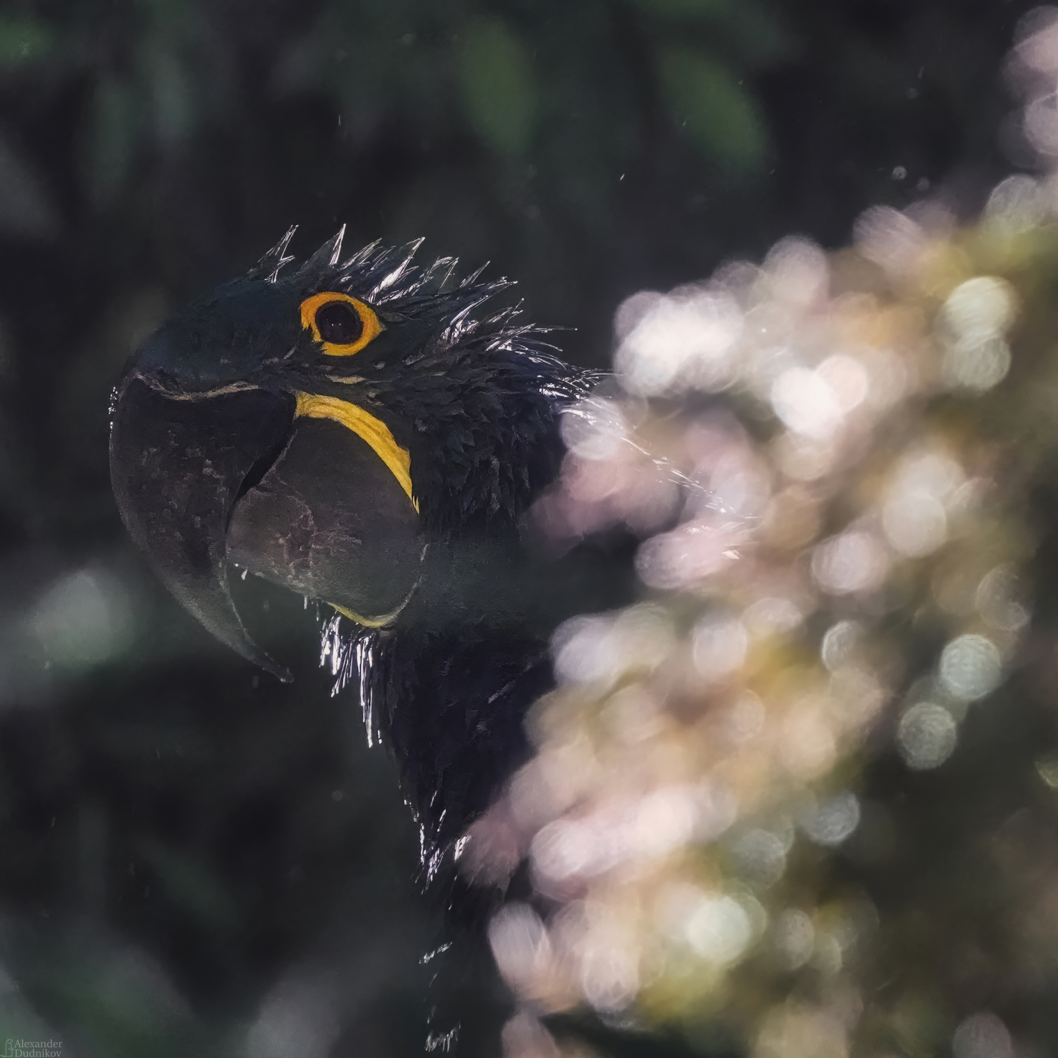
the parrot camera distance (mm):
443
